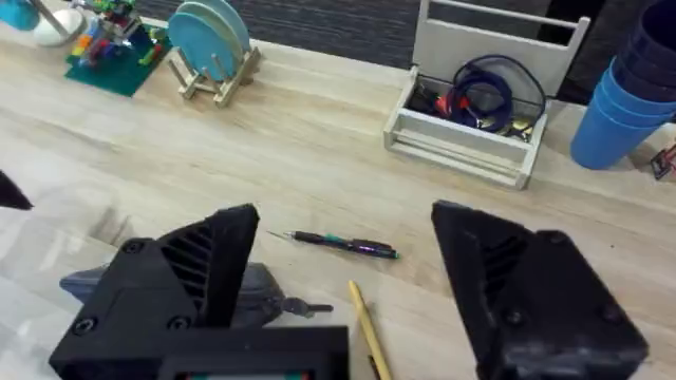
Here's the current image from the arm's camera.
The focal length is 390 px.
1. Distance, pixel [598, 198] to pixel [567, 125]? I need it in inches. No need to be exact.
4in
2. Ranking pixel [88, 221] and pixel [598, 198] by distance from the camera, which comes out farther?
Pixel [88, 221]
3. distance from camera to pixel [567, 125]? I need it in inches. No need to be exact.
20in
4. How far away does pixel [622, 121] sit from the point where this was shot? I need it in inches. No need to be exact.
15in
5. Estimate depth: pixel [7, 97]. I need it in inches. No need to be exact.
27in
6. Now find how far pixel [88, 221] is from pixel [652, 270]. I need it in inches. No need to be exact.
28in
7. How far does pixel [352, 349] sit from pixel [7, 97]? I need it in inches. No need to be exact.
30in
